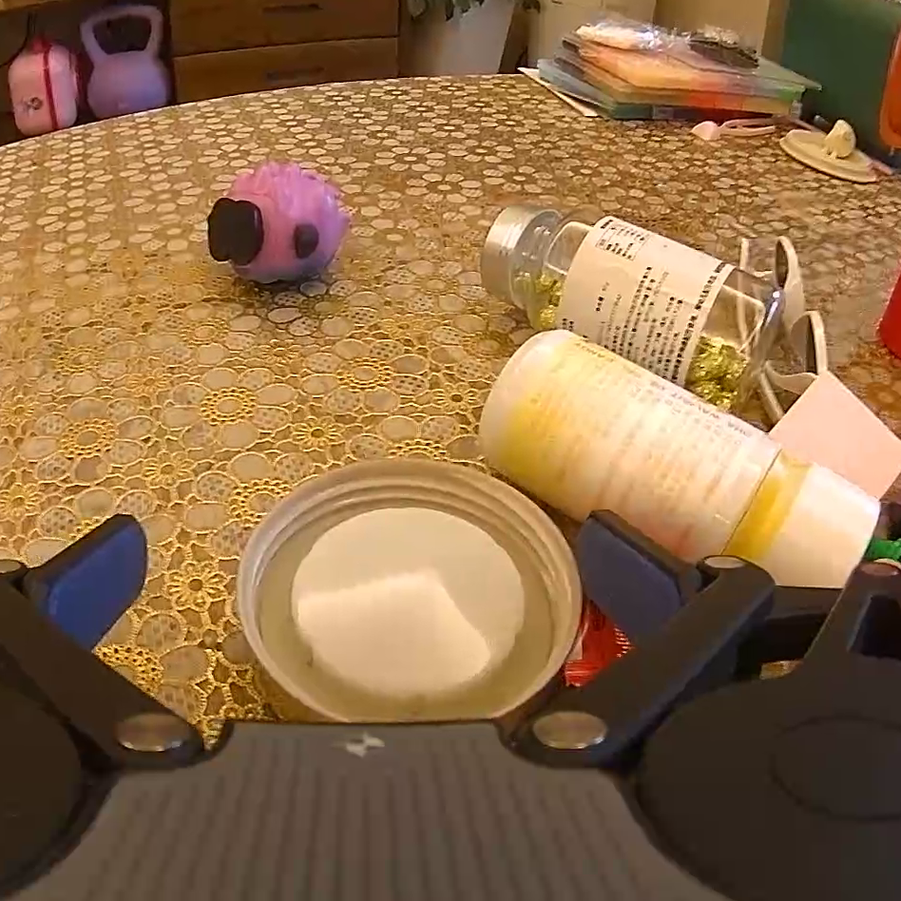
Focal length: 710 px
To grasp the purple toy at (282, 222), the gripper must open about 2.0 inches.
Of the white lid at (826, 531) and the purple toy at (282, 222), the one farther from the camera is the purple toy.
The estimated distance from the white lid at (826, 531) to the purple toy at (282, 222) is 8.4 inches.
